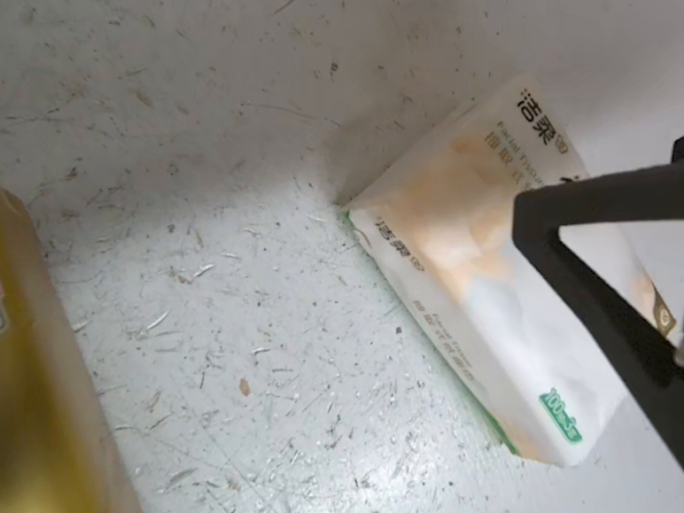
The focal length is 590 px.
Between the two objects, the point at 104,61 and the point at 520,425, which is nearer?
the point at 104,61

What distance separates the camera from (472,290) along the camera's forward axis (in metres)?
0.228

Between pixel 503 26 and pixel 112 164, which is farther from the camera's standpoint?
pixel 503 26

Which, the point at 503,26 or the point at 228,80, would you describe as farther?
the point at 503,26

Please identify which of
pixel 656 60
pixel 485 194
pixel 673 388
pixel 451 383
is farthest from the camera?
pixel 656 60

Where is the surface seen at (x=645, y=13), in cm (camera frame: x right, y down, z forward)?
(18.6, -13.9, 33.0)

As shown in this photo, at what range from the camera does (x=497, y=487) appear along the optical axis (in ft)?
0.915

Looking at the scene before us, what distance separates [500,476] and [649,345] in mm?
175

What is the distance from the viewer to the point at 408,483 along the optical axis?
26.5 centimetres

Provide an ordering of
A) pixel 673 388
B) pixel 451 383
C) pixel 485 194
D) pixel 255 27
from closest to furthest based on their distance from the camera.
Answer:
pixel 673 388
pixel 485 194
pixel 255 27
pixel 451 383

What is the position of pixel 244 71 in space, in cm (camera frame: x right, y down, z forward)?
(-3.7, -7.0, 25.0)

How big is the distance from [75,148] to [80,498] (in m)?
0.117

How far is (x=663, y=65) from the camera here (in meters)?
0.333

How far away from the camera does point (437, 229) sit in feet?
0.741

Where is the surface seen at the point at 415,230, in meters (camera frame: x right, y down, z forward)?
(0.030, -0.009, 0.226)

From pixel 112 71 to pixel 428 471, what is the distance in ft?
0.653

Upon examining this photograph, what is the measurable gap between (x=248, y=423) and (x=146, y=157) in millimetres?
102

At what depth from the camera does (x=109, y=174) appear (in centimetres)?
23.3

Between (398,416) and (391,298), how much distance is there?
0.049m

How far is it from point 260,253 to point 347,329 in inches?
1.85

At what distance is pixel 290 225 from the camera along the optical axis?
253 millimetres

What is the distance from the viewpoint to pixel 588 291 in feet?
0.445

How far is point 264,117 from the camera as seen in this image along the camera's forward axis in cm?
25.2
